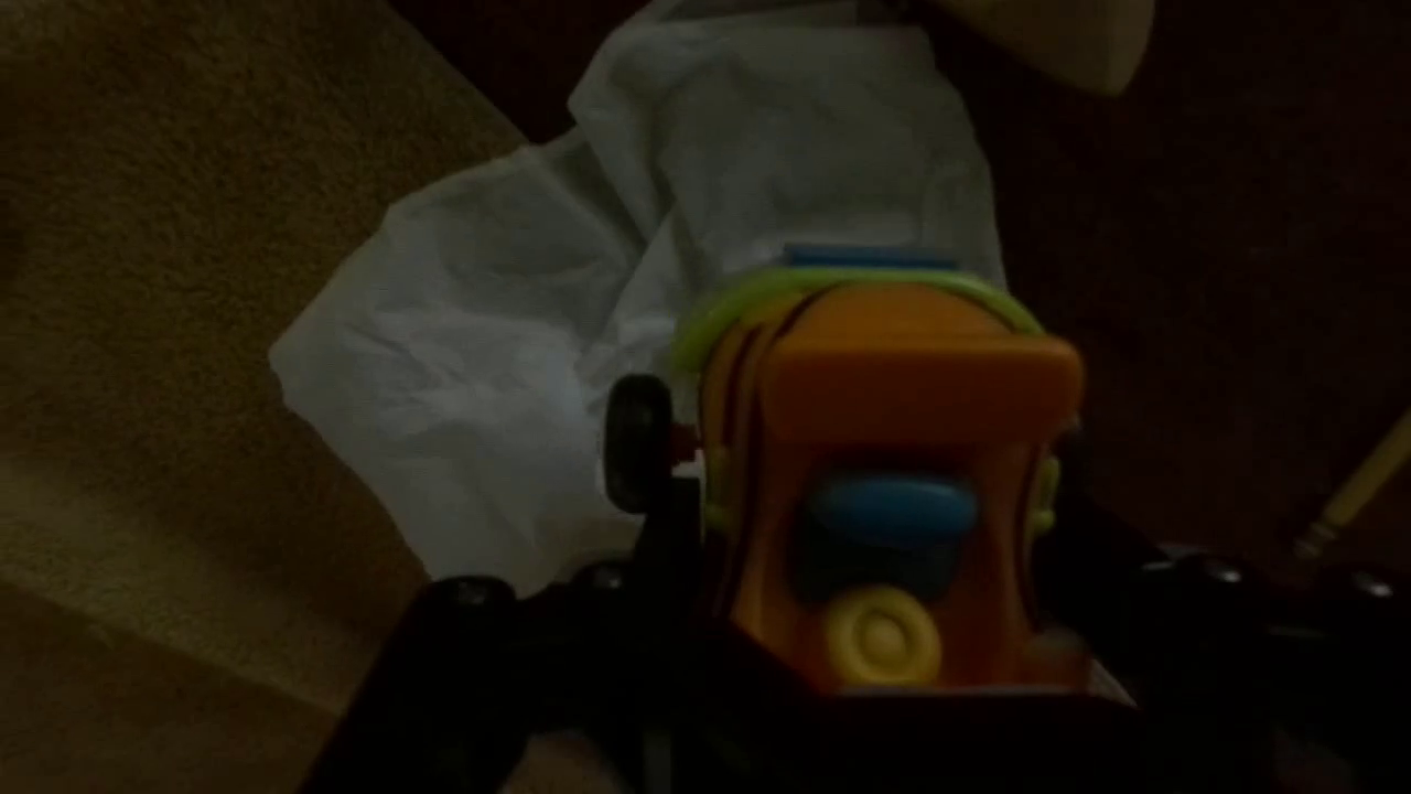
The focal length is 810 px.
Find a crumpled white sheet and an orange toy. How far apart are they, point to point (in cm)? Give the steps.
Crumpled white sheet: at (463, 374), depth ≈ 20.0 cm
Orange toy: at (915, 393), depth ≈ 12.3 cm
Difference across the image ≈ 9.3 cm
Depth difference = 20.0 - 12.3 = 7.7 cm
Straight-line distance = √(difference across the image² + depth difference²) = √(9.3² + 7.7²) = 12.1 cm
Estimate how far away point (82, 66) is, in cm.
19.8
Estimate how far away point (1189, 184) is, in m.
0.204
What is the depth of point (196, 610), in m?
0.249
